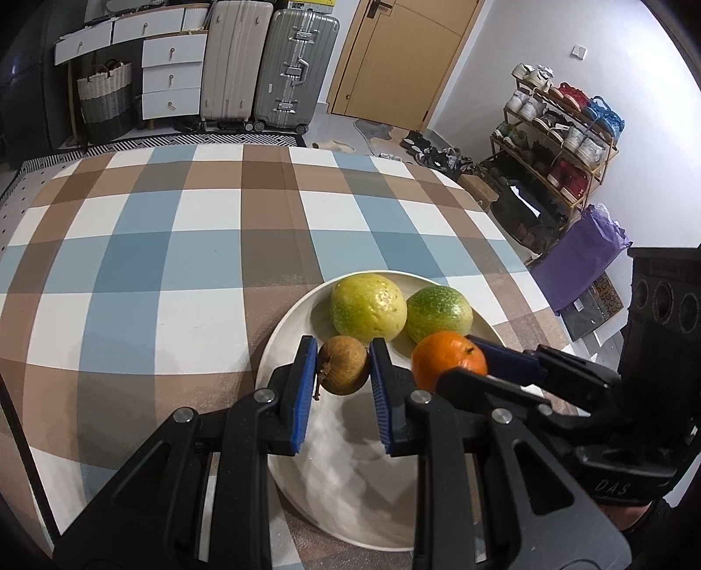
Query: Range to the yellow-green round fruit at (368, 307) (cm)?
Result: Roughly 15.5 centimetres from the viewpoint.
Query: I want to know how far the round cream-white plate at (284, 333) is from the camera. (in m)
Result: Depth: 0.154 metres.
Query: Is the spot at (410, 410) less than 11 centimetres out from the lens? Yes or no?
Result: Yes
